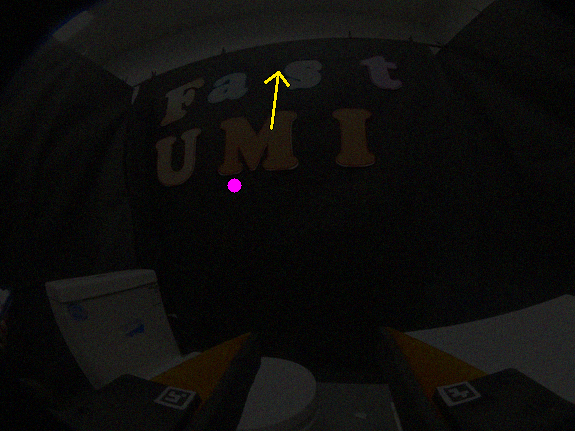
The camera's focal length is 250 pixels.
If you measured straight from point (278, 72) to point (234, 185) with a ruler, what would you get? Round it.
About 0.8 metres.

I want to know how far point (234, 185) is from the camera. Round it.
About 1.2 metres.

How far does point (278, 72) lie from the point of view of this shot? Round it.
About 1.2 metres.

